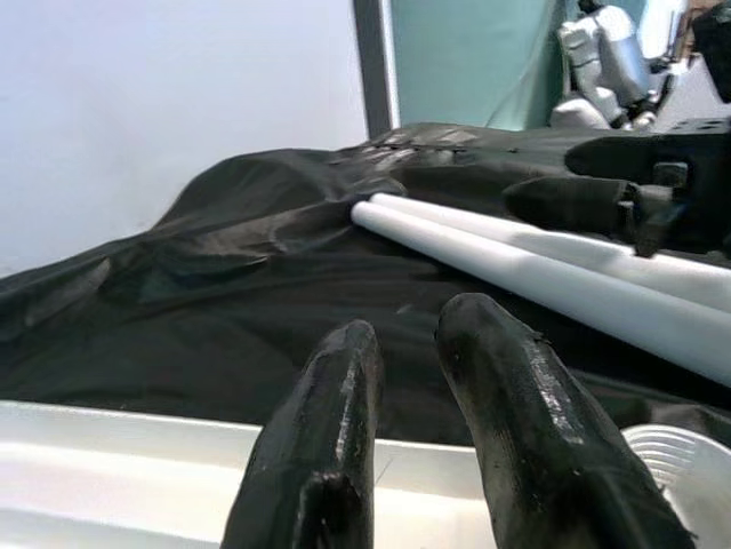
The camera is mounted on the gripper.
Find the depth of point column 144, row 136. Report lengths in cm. 55.8 centimeters
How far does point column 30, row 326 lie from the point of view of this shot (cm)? 34.7 centimeters
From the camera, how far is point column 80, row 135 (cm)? 50.7 centimeters
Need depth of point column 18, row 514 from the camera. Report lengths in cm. 22.0 centimeters
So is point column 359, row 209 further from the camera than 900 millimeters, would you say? No
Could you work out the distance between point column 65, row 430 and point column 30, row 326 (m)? 0.141 meters
